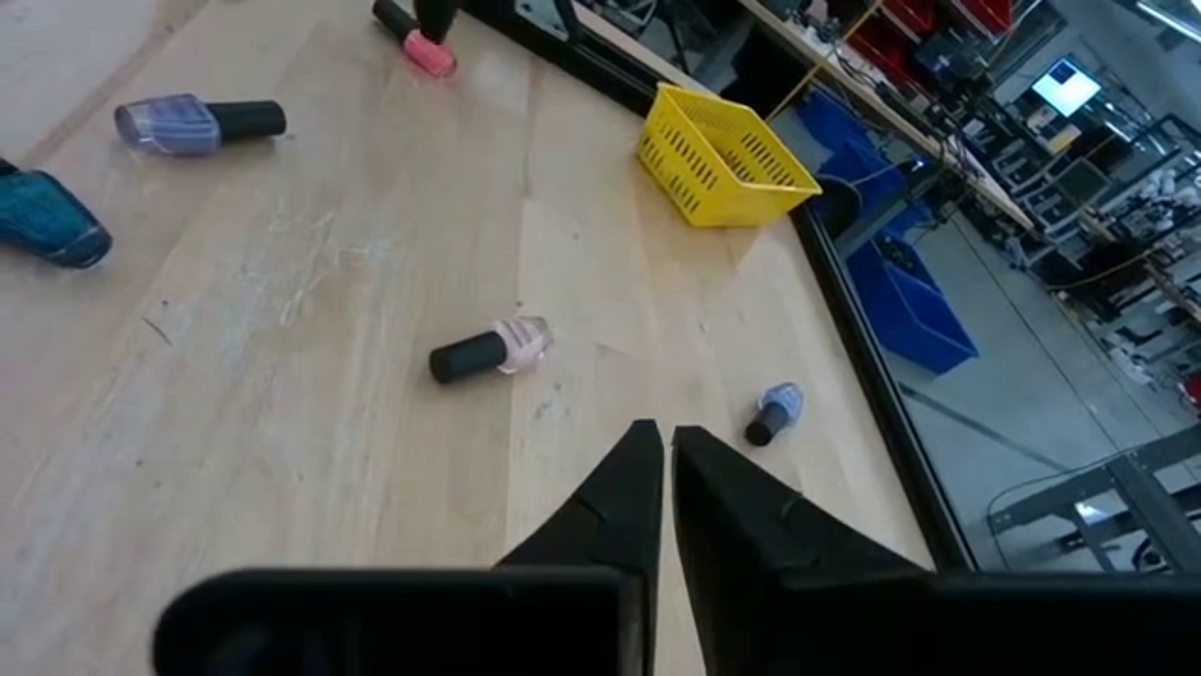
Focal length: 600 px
Query: Which way does the small nail polish bottle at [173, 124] have to go in the picture to reach the dark cap at [770, 421]? Up or down?
Result: down
Query: Toward the black cap at [477, 353]: must the dark cap at [770, 421] shift left or right in the frame?
Result: left
Query: To place the small nail polish bottle at the black cap at [477, 353], would a person move it down or up in the picture?
Result: down
Query: Looking at the gripper camera image, is the small nail polish bottle wider than 10 millimeters? Write 1 for yes and 0 for no.
Result: 1
Query: right or left: where does the dark cap at [770, 421] have to go to get to the small nail polish bottle?
Result: left
Query: To get to the small nail polish bottle, which way along the depth axis does the dark cap at [770, 421] move, closer to the camera or farther from it?
Result: closer
